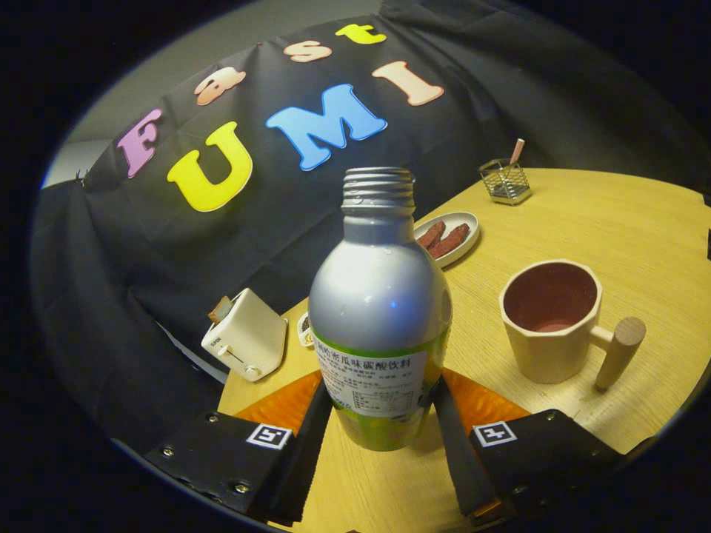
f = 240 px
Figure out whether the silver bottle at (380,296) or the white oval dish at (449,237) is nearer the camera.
silver bottle
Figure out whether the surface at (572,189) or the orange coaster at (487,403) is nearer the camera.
orange coaster at (487,403)
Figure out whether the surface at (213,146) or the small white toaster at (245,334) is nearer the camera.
small white toaster at (245,334)
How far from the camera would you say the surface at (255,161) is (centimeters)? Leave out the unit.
65.2
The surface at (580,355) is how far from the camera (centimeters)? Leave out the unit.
11.0
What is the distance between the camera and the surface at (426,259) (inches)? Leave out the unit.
3.6
